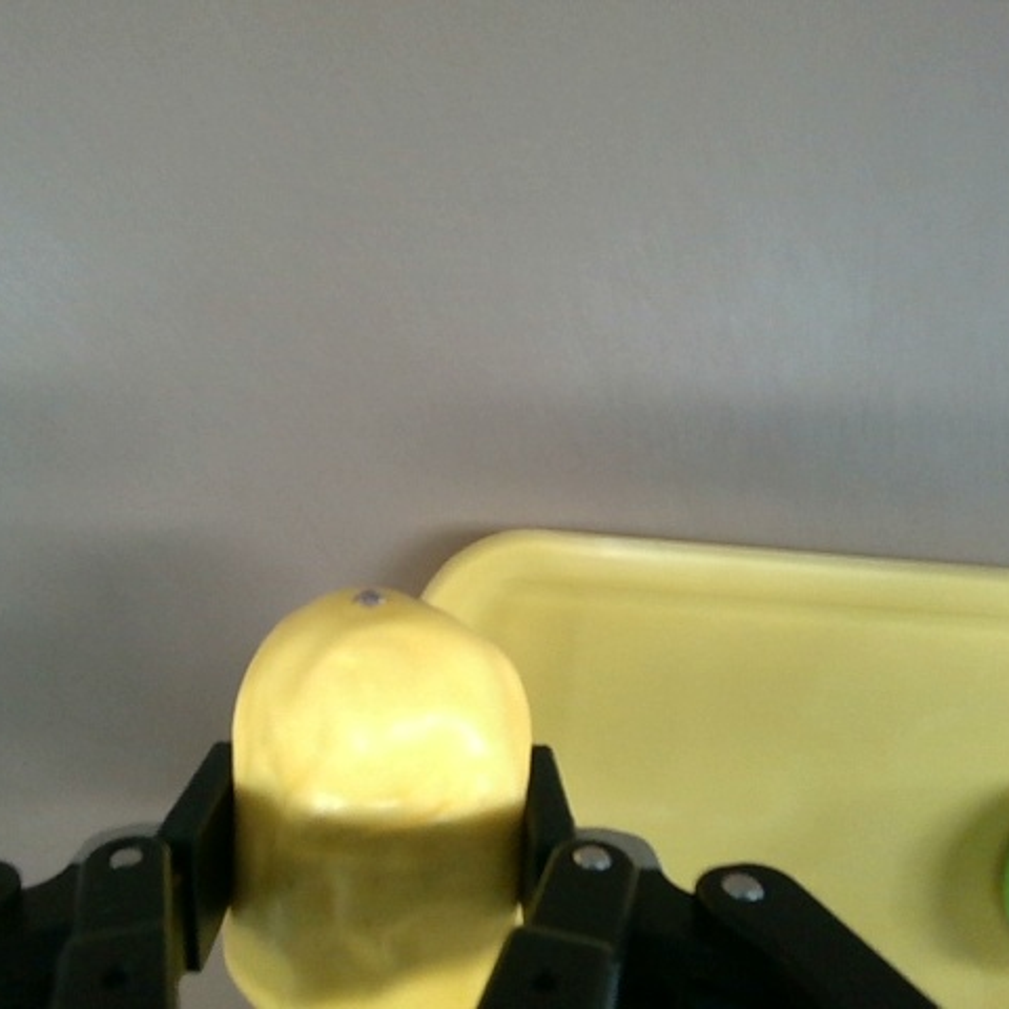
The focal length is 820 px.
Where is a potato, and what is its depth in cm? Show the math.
Pixel: (379, 780)
Endpoints: (233, 795), (525, 807)
Apparent span = √((525 - 233)² + (807 - 795)²) = 292 px
Real span ≈ 5.0 cm
Distance = focal length × real span / apparent span = 820 × 5.0 / 292 = 14.0 cm
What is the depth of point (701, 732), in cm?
28.0
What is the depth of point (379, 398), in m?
0.255
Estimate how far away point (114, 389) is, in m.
0.249
